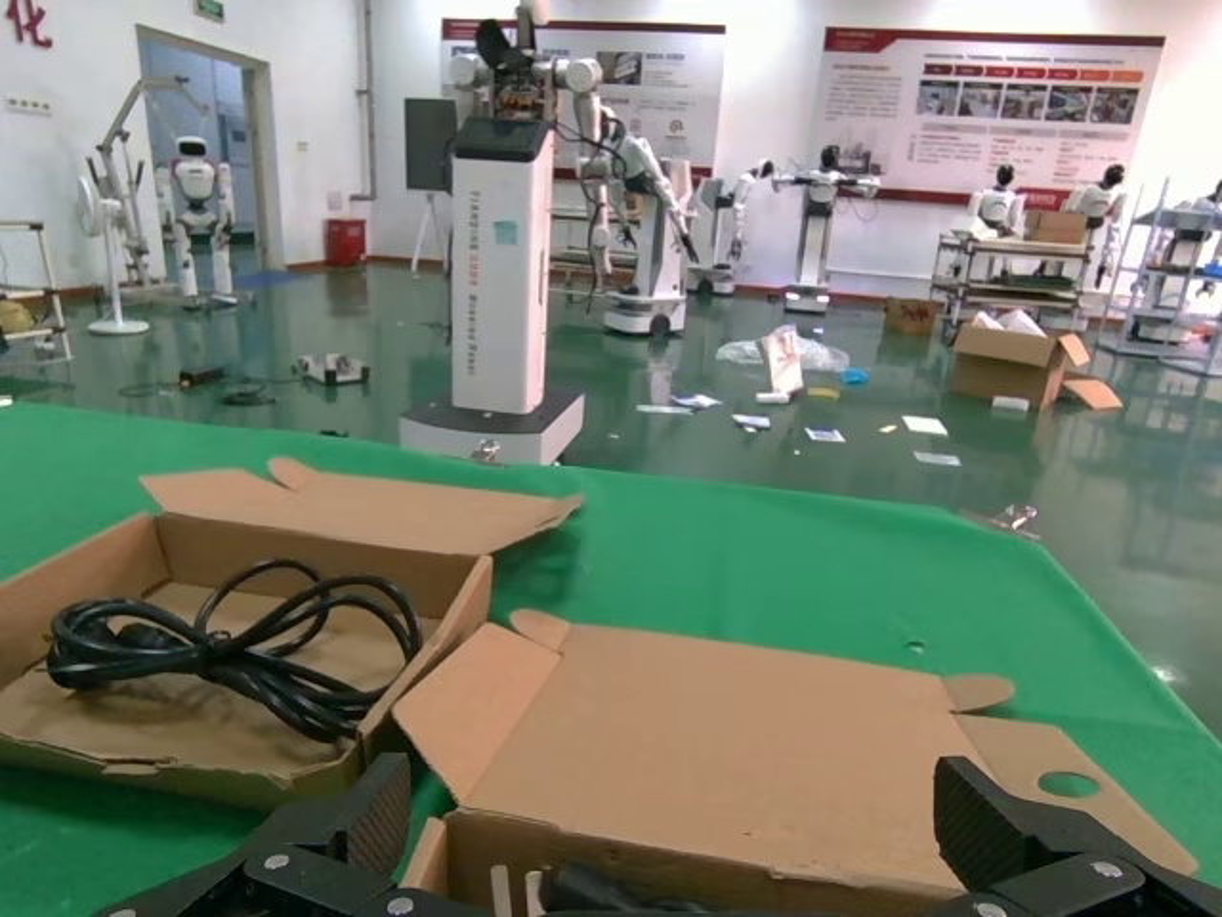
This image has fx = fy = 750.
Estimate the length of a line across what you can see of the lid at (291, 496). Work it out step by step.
True size ≈ 31.2 cm
Edges: (142, 478), (547, 529)
Size in pixels = sqrt((547 - 142)^2 + (529 - 478)^2) = 408 px
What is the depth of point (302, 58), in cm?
624.9
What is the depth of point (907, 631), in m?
0.534
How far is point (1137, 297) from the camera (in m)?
5.531
